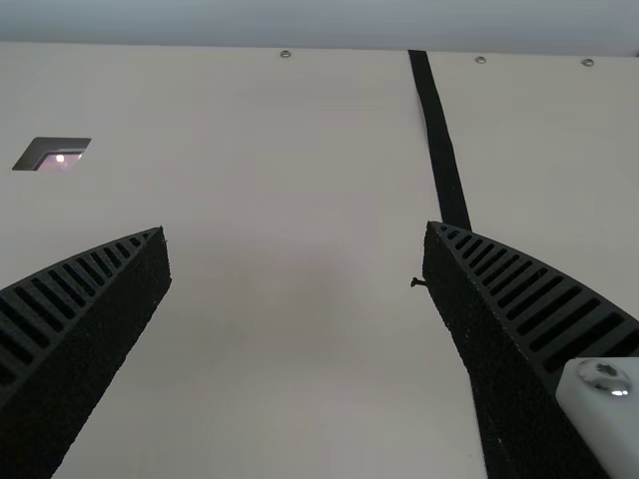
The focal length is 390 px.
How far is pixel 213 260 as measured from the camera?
32.4 cm

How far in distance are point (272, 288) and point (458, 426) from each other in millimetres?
161

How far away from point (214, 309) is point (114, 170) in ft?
0.65

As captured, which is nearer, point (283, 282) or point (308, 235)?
point (283, 282)

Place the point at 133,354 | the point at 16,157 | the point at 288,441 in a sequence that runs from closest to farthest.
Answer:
the point at 288,441, the point at 133,354, the point at 16,157

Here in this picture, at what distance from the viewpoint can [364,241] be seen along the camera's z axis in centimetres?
33.4

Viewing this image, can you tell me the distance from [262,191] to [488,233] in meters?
0.21

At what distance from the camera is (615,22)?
52.3 cm

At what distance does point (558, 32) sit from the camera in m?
0.54

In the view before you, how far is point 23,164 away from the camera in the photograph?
39.5 cm

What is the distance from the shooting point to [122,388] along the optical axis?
263 millimetres

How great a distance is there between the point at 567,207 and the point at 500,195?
60mm

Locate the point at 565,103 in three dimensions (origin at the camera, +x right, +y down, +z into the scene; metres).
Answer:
(0.287, -0.159, 0.453)

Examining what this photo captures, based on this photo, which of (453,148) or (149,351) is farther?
(453,148)

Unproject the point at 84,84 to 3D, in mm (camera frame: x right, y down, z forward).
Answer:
(-291, -191, 479)

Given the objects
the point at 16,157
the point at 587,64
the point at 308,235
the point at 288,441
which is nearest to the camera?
the point at 288,441

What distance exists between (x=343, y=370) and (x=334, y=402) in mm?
22

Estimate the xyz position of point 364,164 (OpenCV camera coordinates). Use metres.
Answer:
(0.044, -0.075, 0.391)

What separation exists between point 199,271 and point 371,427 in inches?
6.89

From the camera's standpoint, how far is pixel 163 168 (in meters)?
0.39

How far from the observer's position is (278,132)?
0.42 meters

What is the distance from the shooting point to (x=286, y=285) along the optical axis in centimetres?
30.9

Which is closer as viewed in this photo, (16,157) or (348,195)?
(348,195)
